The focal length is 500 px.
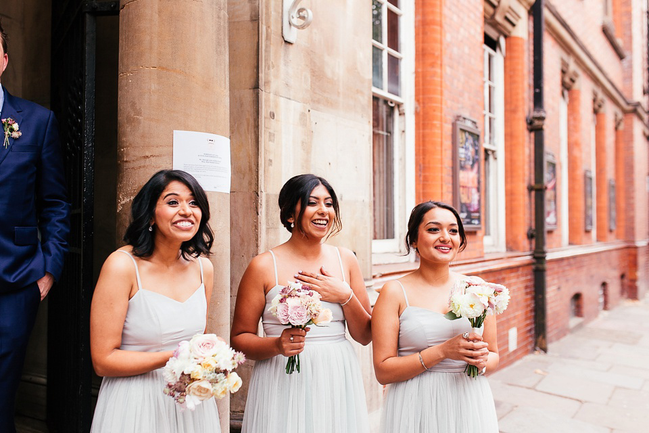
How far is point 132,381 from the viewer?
78.2 inches

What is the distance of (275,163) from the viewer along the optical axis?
348 centimetres

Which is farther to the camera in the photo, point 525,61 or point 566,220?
point 566,220

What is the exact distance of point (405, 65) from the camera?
19.5 feet

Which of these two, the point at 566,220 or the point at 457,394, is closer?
the point at 457,394

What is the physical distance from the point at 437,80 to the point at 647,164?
16.5 metres

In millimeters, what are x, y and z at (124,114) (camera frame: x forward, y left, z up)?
(2742, 1099, 563)

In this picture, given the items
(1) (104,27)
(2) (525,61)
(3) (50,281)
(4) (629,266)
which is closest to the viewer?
(3) (50,281)

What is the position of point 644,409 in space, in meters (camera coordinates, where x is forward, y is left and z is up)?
(5.64, -3.62, -2.18)

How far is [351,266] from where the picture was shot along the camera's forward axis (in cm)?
268

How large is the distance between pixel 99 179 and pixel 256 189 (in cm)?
154

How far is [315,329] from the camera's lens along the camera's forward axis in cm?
247

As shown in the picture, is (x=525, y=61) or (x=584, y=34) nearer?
(x=525, y=61)

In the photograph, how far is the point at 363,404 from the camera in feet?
8.42

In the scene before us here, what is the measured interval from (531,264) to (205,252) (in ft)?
23.2

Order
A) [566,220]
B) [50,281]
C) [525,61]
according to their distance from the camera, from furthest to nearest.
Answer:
[566,220]
[525,61]
[50,281]

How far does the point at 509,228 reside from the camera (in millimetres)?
8234

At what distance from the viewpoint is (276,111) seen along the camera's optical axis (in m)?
3.49

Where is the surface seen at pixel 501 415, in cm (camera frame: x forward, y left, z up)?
(534, -189, -213)

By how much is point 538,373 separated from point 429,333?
5412 mm

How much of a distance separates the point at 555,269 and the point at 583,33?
6.24 meters

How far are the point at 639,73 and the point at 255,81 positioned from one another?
18468mm

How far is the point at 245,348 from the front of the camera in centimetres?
241
